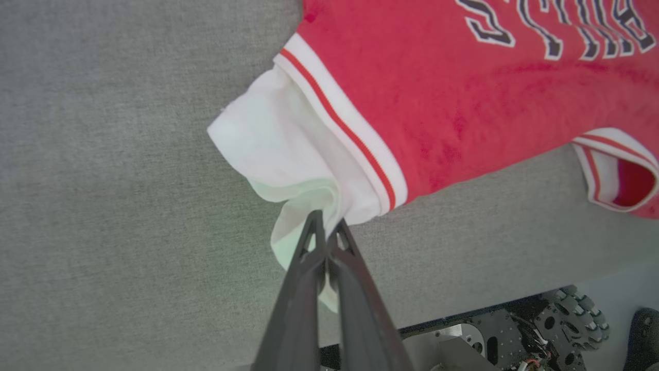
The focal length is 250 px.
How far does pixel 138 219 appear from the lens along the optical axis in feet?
0.467

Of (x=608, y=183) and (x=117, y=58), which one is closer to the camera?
(x=117, y=58)

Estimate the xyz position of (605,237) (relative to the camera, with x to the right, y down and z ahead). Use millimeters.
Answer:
(222, 49, 189)

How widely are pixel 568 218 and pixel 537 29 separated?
136 millimetres

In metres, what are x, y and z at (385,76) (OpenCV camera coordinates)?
(0.033, -0.057, 0.141)

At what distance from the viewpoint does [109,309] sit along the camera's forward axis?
14.6 cm

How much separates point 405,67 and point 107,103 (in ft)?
0.551

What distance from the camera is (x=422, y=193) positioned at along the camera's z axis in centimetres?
15.1

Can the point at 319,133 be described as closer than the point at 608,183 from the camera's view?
Yes

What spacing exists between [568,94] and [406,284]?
165mm

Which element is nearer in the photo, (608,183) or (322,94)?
(322,94)

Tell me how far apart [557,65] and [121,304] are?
316mm

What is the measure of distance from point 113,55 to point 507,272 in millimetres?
287

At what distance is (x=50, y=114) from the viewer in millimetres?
131

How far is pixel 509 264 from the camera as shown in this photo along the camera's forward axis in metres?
0.177

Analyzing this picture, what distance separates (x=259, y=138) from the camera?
0.124 meters

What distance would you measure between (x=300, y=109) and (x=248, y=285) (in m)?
0.111

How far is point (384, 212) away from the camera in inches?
5.57

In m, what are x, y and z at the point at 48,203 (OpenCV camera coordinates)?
(-0.159, 0.015, 0.135)

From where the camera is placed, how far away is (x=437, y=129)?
147 mm

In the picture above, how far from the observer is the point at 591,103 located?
0.158m
